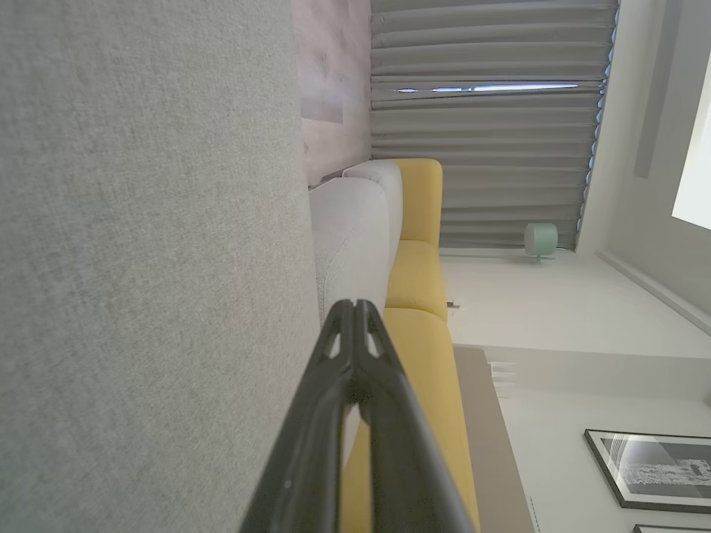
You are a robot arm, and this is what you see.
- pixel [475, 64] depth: 322 centimetres.
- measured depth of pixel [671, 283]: 261 centimetres.
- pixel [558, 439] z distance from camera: 169 centimetres.
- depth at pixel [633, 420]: 179 centimetres.
